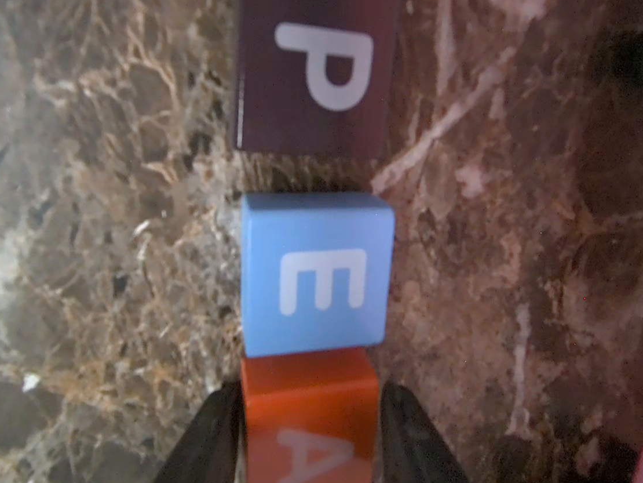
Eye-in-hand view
**Question:** What's the camera's distance to the block at (318, 240) in cm? Reply in plain English.
**Answer:** The depth of the block at (318, 240) is 7.7 cm.

**Question:** What translation, sideways and vertical only, points the jaws at the block at (318, 240) in cm? Reply in plain English.
**Answer:** To face the block at (318, 240) head-on, the hand should translate 0.2 cm to the right and 4.5 cm up.

